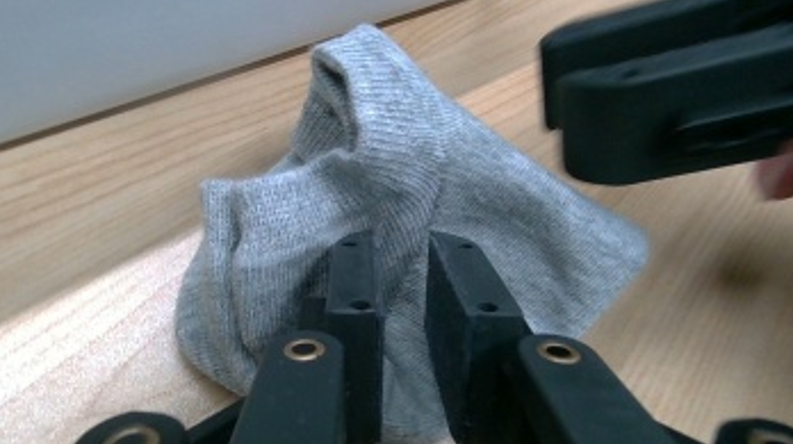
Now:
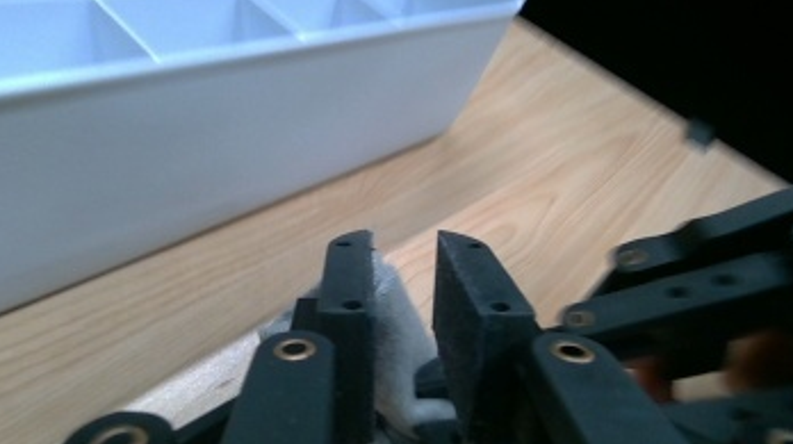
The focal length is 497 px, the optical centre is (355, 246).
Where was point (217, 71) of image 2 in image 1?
out of view
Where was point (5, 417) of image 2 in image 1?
out of view
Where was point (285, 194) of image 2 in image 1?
[293, 44]
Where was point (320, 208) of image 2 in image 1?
hidden
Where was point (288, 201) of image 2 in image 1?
[296, 55]
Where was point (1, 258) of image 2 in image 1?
out of view
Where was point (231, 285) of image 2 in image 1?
[225, 147]
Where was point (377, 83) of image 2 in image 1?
out of view
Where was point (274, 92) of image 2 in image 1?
out of view
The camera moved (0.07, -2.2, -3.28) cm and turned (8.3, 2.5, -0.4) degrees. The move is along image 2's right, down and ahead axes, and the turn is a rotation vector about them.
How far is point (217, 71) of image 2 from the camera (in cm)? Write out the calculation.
Same point in image 1: out of view, so can't triangulate
Estimated depth ≈ 13.0 cm
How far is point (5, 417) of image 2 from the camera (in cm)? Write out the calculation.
Same point in image 1: out of view, so can't triangulate
Estimated depth ≈ 12.7 cm
